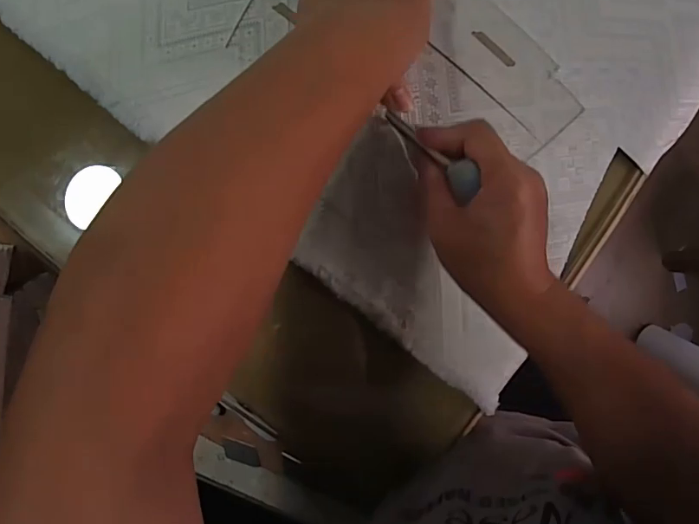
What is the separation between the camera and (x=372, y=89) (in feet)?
0.844

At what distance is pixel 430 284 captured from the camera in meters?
0.399

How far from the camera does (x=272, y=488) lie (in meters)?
0.404

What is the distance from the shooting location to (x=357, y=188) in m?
0.392

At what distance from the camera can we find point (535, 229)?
1.026 feet

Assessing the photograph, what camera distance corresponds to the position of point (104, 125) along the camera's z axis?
0.365m

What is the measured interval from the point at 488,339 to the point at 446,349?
3.9 centimetres

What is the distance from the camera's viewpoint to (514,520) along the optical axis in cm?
27.5

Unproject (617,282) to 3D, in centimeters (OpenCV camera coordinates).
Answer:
(74.8, 4.5, 135.9)

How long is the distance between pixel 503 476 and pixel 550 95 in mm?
304

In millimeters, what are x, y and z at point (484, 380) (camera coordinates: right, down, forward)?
(107, 93, 405)

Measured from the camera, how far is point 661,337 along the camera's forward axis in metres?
1.340

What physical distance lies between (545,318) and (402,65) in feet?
0.554

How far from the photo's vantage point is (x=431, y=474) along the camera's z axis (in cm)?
36.5

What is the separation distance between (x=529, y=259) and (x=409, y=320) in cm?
11.7

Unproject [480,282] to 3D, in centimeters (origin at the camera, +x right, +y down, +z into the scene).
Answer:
(8.1, 1.2, 32.2)
